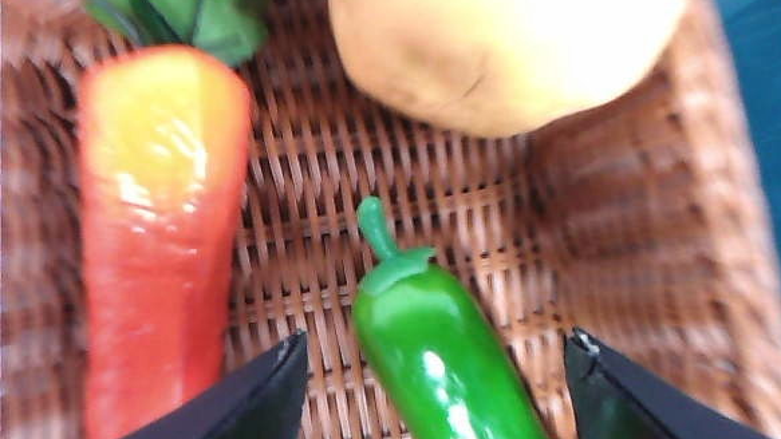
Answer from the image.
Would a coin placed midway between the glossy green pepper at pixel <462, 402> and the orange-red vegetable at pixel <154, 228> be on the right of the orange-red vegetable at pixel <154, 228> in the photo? yes
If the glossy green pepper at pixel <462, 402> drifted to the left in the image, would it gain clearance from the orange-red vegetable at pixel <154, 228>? no
